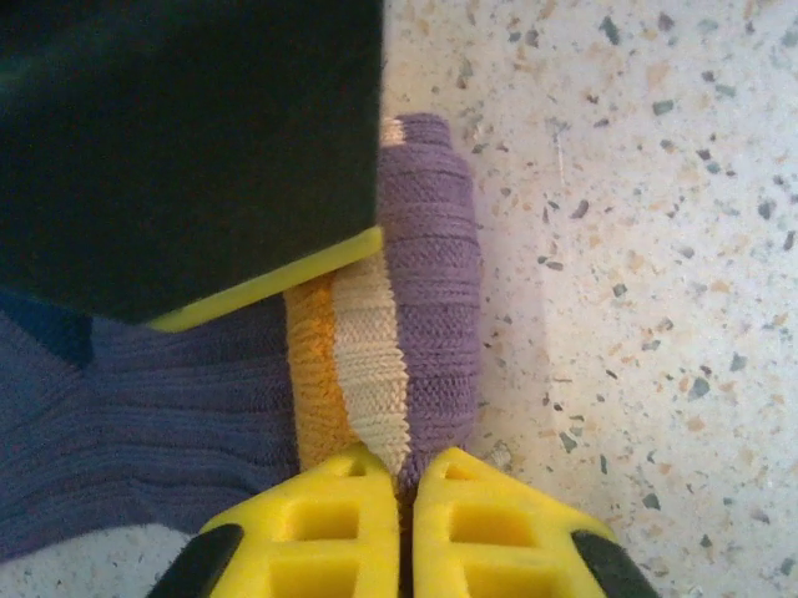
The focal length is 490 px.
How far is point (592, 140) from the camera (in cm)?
9.3
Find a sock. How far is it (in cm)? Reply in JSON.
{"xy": [383, 341], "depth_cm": 8.2}
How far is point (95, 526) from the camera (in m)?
0.144
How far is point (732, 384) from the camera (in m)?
0.085
